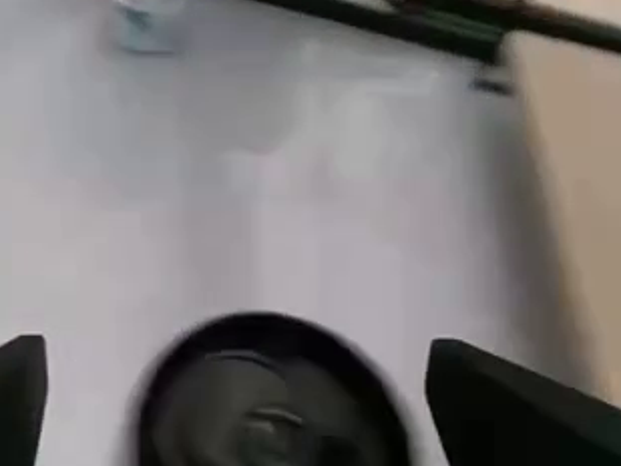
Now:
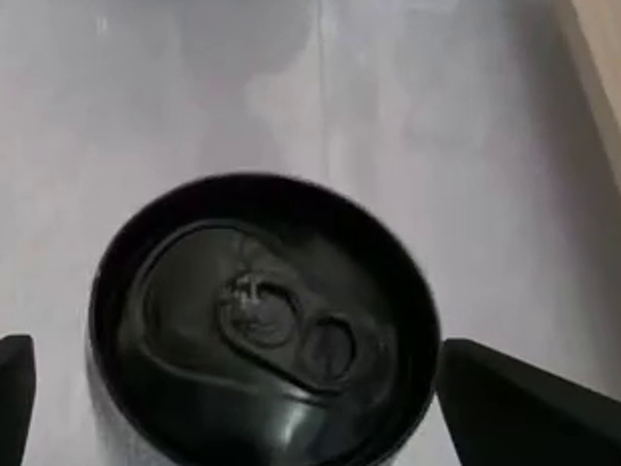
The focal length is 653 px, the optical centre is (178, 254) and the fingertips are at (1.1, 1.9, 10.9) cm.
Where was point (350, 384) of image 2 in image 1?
out of view
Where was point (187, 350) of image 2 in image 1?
out of view
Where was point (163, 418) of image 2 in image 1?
out of view
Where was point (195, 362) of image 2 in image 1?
out of view
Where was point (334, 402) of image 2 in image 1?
out of view
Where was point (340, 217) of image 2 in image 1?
[339, 359]
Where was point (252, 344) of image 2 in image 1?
out of view
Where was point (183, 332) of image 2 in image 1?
[208, 452]
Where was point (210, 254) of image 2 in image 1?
[232, 382]
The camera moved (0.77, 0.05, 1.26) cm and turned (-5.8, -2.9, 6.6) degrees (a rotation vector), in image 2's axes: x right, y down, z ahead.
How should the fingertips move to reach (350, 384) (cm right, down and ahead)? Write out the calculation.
Same point in image 1: out of view, so can't triangulate
Depth ≈ 10.7 cm
Right of the camera = (x − centre x) × depth ÷ focal length = (350 − 178) × 10.7 ÷ 653 = 2.8 cm
Down from the camera = (y − centre y) × depth ÷ focal length = (384 − 254) × 10.7 ÷ 653 = 2.1 cm
From the fingertips = (right, down, depth) − fingertips = (2.8, 2.1, 10.7) − (1.1, 1.9, 10.9) = (1.7, 0.2, -0.2) cm
Between the fingers? yes
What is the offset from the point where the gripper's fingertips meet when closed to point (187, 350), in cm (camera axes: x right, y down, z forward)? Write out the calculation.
Same point in image 1: out of view, so can't triangulate
Depth ≈ 10.9 cm
Right of the camera = (x − centre x) × depth ÷ focal length = (187 − 178) × 10.9 ÷ 653 = 0.2 cm
Down from the camera = (y − centre y) × depth ÷ focal length = (350 − 254) × 10.9 ÷ 653 = 1.6 cm
From the fingertips = (right, down, depth) − fingertips = (0.2, 1.6, 10.9) − (1.1, 1.9, 10.9) = (-0.9, -0.3, 0.0) cm
Between the fingers? yes
